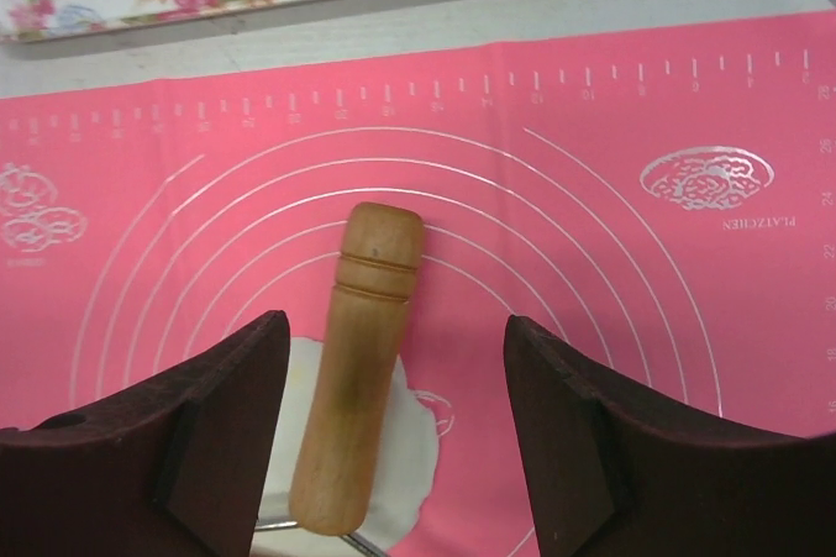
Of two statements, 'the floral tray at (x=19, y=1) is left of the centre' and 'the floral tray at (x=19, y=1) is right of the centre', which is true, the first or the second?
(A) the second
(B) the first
B
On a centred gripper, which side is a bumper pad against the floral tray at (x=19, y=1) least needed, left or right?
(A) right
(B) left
A
